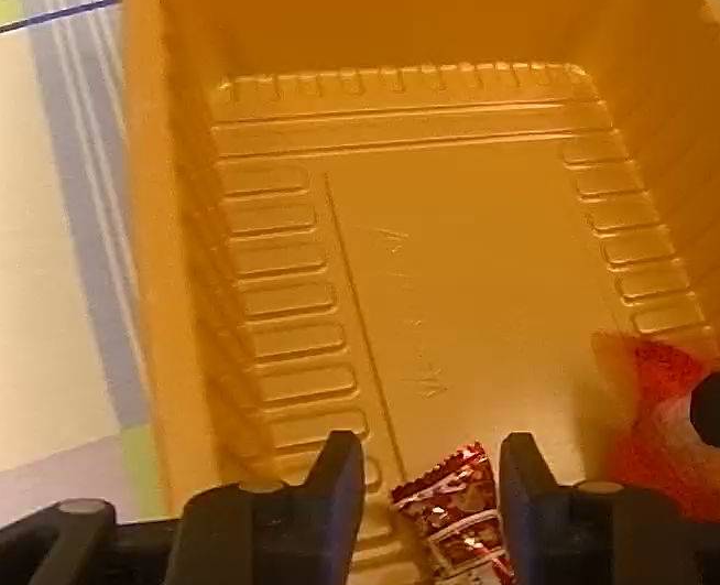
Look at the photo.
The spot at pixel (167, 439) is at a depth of 0.165 metres.
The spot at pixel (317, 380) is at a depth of 0.245 metres.
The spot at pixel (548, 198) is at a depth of 0.294 metres.
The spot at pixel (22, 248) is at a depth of 0.252 metres.
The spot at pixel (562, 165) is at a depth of 0.304 metres.
